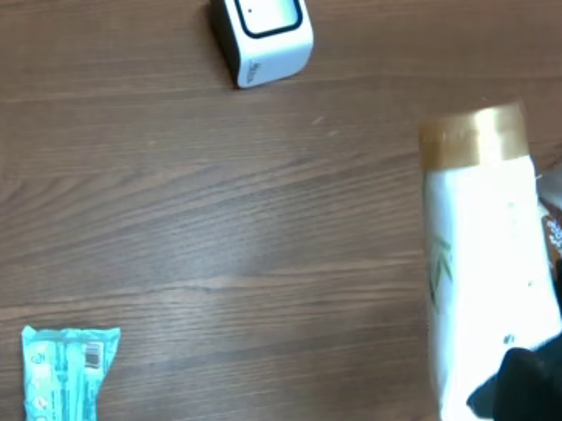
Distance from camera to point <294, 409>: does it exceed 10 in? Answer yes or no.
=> yes
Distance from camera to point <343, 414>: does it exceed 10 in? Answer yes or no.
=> yes
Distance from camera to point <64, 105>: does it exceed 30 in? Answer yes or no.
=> no
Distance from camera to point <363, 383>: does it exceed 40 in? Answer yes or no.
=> no
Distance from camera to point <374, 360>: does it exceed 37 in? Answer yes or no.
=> no
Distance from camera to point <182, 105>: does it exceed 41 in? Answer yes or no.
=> no
